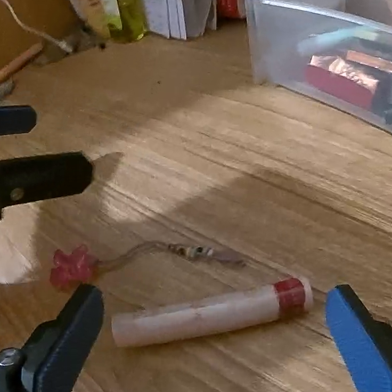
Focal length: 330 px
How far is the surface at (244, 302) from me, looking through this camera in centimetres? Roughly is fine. 12 cm.
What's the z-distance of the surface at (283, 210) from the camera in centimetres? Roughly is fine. 17 cm.
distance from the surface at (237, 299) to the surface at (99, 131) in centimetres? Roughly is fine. 18 cm.
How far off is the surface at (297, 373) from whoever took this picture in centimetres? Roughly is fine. 11 cm.
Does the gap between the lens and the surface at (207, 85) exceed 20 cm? Yes.
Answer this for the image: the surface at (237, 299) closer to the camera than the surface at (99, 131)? Yes.
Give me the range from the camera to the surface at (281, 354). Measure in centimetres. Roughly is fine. 12 cm.
